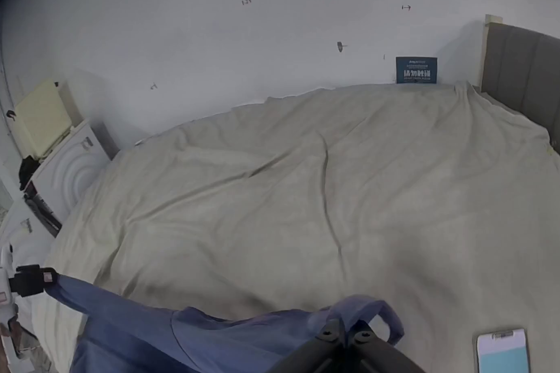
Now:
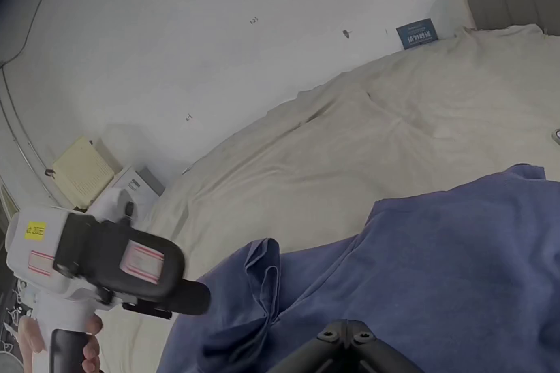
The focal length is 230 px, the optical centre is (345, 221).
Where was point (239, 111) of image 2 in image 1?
[205, 95]
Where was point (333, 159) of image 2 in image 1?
[259, 267]
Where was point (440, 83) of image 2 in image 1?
[403, 192]
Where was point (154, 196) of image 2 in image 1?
[104, 158]
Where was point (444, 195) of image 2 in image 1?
out of view
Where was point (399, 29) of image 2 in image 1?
[399, 59]
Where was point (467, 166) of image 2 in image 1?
hidden
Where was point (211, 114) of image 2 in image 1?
[176, 89]
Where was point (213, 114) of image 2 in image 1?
[178, 90]
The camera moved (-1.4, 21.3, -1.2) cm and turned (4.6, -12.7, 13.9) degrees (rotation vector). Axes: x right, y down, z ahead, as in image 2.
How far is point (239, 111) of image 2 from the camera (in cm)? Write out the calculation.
Match in image 1: (205, 95)
Lens distortion: too large to triangulate
Estimated depth ≈ 106.5 cm
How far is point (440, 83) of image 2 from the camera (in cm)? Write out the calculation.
Match in image 1: (403, 192)
Lens distortion: too large to triangulate
Estimated depth ≈ 36.9 cm
